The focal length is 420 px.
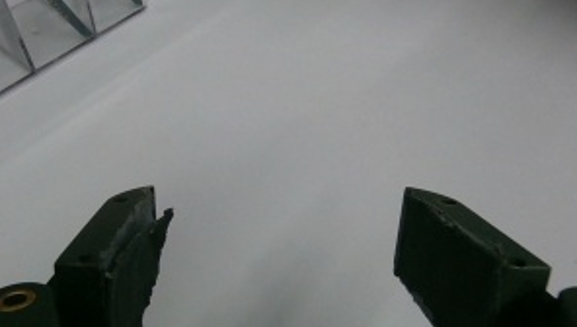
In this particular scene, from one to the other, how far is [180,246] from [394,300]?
0.092 m

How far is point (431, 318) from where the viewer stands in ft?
0.289

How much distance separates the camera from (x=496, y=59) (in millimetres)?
281

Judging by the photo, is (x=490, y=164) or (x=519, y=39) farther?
(x=519, y=39)

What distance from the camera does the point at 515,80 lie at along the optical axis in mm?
272

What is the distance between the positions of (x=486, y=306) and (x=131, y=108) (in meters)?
0.190

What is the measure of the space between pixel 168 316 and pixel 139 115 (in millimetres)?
105

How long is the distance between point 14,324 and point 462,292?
7.5 cm

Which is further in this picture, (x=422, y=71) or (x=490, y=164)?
(x=422, y=71)

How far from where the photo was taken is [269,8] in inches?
11.00

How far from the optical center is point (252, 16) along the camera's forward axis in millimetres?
272

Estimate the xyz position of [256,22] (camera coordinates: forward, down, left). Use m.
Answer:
(0.270, -0.088, 0.021)

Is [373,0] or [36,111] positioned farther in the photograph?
[373,0]

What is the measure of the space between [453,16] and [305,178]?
174 millimetres

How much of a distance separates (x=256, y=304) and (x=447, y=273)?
0.324ft

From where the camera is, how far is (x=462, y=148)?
232 millimetres

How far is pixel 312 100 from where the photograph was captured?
23.7cm

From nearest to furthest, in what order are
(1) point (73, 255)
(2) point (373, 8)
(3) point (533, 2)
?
(1) point (73, 255)
(2) point (373, 8)
(3) point (533, 2)

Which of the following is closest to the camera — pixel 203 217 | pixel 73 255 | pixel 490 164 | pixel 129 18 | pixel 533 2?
pixel 73 255

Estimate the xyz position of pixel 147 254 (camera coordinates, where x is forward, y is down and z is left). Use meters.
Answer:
(0.086, 0.019, 0.030)

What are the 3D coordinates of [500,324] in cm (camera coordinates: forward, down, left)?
(7.2, 2.7, -3.5)

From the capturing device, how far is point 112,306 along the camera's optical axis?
0.219 feet

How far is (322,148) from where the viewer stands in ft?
0.715
